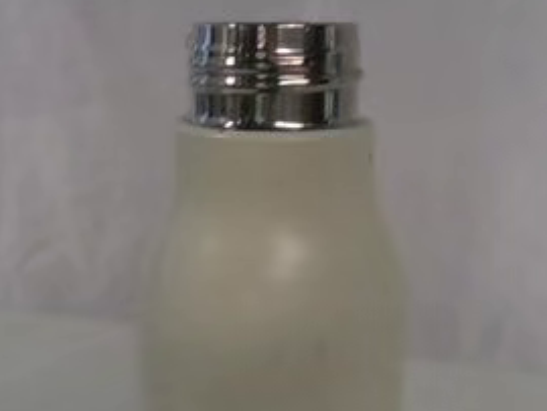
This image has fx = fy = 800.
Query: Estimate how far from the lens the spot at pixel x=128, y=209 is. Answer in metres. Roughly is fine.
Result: Approx. 0.66 metres.
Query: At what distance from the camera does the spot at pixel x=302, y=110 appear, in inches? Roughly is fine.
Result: Approx. 7 inches.
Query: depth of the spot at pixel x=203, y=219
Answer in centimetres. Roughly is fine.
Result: Approx. 19 centimetres.
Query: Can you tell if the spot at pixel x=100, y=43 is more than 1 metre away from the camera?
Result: No.
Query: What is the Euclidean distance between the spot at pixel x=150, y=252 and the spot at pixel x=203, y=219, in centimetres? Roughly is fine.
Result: Approx. 48 centimetres.
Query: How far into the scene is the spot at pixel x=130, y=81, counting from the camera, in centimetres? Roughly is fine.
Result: Approx. 64 centimetres.
